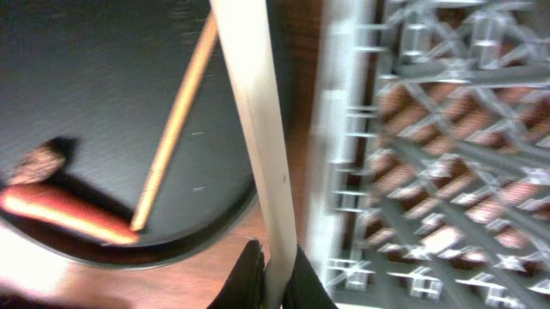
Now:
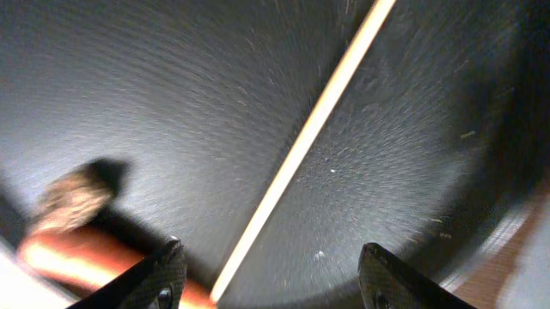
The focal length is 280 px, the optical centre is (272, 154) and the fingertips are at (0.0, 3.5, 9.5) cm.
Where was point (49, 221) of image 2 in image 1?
[21, 176]
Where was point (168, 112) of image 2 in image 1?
[100, 106]
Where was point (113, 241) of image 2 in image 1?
[65, 191]
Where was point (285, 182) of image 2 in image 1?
[171, 141]
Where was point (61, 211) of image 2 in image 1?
[30, 168]
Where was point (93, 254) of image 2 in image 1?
[50, 198]
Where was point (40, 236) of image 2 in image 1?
[14, 186]
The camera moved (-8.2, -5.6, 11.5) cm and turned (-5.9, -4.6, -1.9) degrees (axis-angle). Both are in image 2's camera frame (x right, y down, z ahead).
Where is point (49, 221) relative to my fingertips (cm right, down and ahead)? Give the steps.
Same point in image 1: (21, 176)
Lens distortion: small
Without the rotation = (21, 176) rotated by (5.9, 4.6, 1.9) degrees = (59, 139)
Disparity in y = 139 - 221 = -82 px
Pixels from centre = 139 - 154 = -15 px
Depth = (focal length * move down - pixels from centre * move ahead) / disparity = (280 * (-5.6) - (-15) * 11.5) / (-82) = (-1568 - (-172.5)) / (-82) = -1395.5 / (-82) = 17.0 cm
Right of the camera: about -13.7 cm
Down from the camera: about 4.2 cm
From the fingertips = (right, down, depth) - fingertips = (-13.7, 4.2, 17.0) - (0.0, 3.5, 9.5) = (-13.7, 0.7, 7.5) cm
If I closed now, would that point be between the fingertips? no
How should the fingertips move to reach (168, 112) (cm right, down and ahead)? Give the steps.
Same point in image 1: (100, 106)
Lens distortion: small
Without the rotation = (100, 106) rotated by (5.9, 4.6, 1.9) degrees = (128, 73)
Disparity in x = 128 - 168 = -40 px
Pixels from centre = 128 - 272 = -144 px
Depth = (focal length * move right - pixels from centre * move ahead) / disparity = (280 * (-8.2) - (-144) * 11.5) / (-40) = (-2296 - (-1656)) / (-40) = -640 / (-40) = 16.0 cm
Right of the camera = (x - centre x) * depth / focal length = (168 - 272) * 16.0 / 280 = -5.9 cm
Down from the camera = (y - centre y) * depth / focal length = (112 - 154) * 16.0 / 280 = -2.4 cm
From the fingertips = (right, down, depth) - fingertips = (-5.9, -2.4, 16.0) - (0.0, 3.5, 9.5) = (-5.9, -5.9, 6.5) cm
If I closed now, would that point be between the fingertips? no
